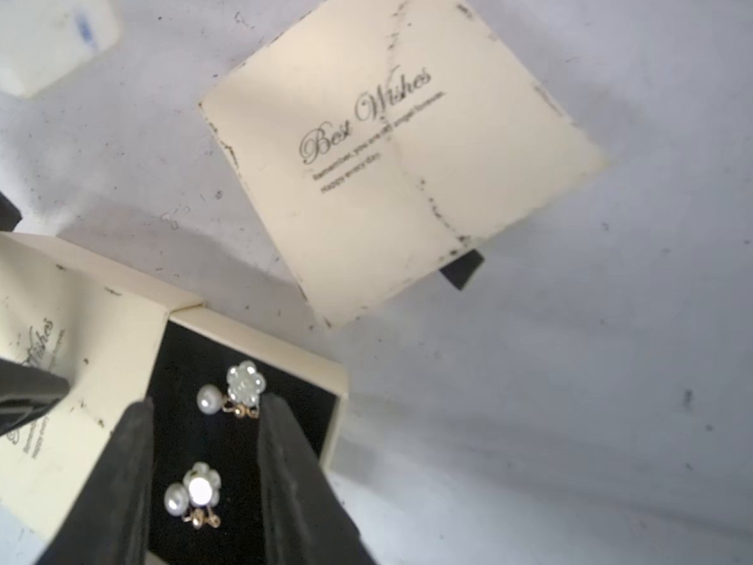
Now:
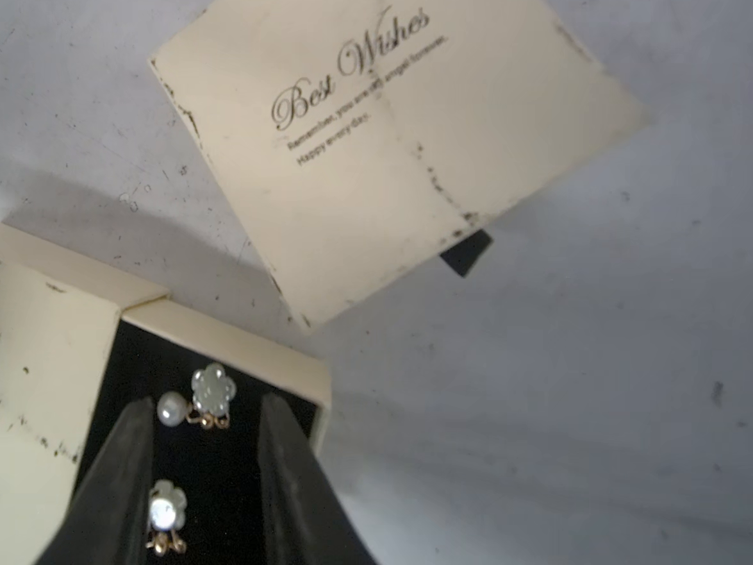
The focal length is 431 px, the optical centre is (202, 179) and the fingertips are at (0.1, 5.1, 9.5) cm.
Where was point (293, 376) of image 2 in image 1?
[315, 374]
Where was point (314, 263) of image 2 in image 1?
[335, 275]
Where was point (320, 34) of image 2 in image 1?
[340, 87]
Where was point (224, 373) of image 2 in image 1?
[256, 369]
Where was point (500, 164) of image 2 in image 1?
[490, 196]
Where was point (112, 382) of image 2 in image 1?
[160, 373]
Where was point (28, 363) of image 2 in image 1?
[88, 355]
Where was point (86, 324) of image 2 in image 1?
[139, 323]
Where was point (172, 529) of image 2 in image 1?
[207, 505]
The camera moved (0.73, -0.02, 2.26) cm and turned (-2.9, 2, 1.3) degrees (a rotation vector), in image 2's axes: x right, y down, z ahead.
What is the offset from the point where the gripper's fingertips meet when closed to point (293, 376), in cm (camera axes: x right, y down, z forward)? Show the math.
Same point in image 1: (315, 374)
Lens distortion: small
Without the rotation = (315, 374) rotated by (2.9, -2, -1.3) degrees = (301, 344)
Shift in y = 344 - 376 = -32 px
Pixels from centre = 344 - 179 = 165 px
Depth = (focal length * move down - pixels from centre * move ahead) / shift = (431 * (-0.02) - 165 * 2.26) / (-32) = (-8.62 - 372.9) / (-32) = -381.52 / (-32) = 11.9 cm
Right of the camera ≈ 2.5 cm
Down from the camera ≈ 5.1 cm
From the fingertips = (right, down, depth) - fingertips = (2.5, 5.1, 11.9) - (0.1, 5.1, 9.5) = (2.4, 0.0, 2.4) cm
Would closing now pinch that exact spot? no
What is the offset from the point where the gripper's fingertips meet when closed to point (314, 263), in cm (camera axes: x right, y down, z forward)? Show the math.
Same point in image 1: (335, 275)
Lens distortion: small, but non-square pixels can throw off triangulation
Depth ≈ 9.8 cm
Right of the camera = (x - centre x) * depth / focal length = (314 - 202) * 9.8 / 431 = 2.5 cm
Down from the camera = (y - centre y) * depth / focal length = (263 - 179) * 9.8 / 431 = 1.9 cm
From the fingertips = (right, down, depth) - fingertips = (2.5, 1.9, 9.8) - (0.1, 5.1, 9.5) = (2.4, -3.2, 0.3) cm
Would closing now pinch that exact spot? no
